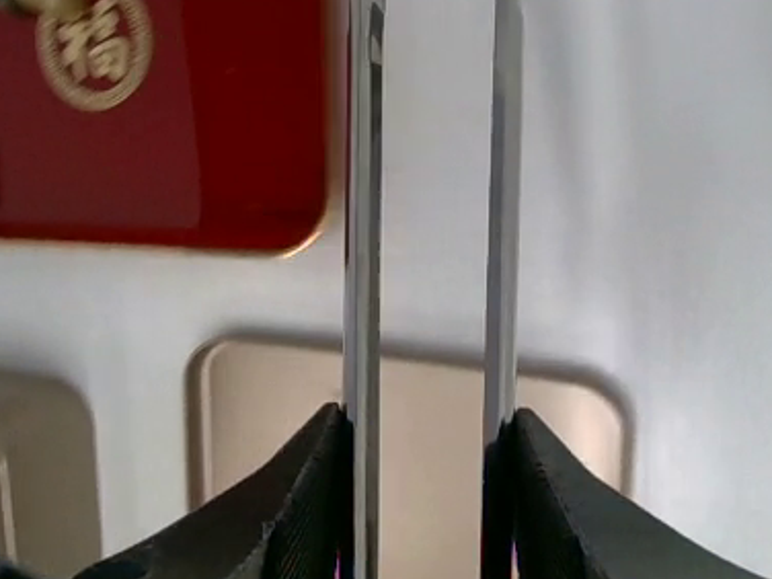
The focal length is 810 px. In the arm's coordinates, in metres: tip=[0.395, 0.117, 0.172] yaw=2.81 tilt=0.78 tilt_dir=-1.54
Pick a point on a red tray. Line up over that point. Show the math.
Red tray: at (208, 157)
Where the gripper would land: (574, 316)
Error right in the picture ≈ -0.149 m
Error up in the picture ≈ 0.059 m
Picture right, in the arm's axes = (cos(yaw), sin(yaw)) = (cos(2.81), sin(2.81)) = (-0.946, 0.326)
Picture up, in the arm's axes = (-sin(yaw), cos(yaw)) = (-0.326, -0.946)
Move = error right × picture right + error up × picture up = -0.149 × (-0.946, 0.326) + 0.059 × (-0.326, -0.946) = (0.122, -0.104) m
Goal = tip + move = (0.395, 0.117) + (0.122, -0.104) = (0.517, 0.013) m
Distance to move = √(0.122² + (-0.104)²) = 0.160 m
Lined up to begin with (within 0.02 m)? 0.160 ≥ 0.02, so no
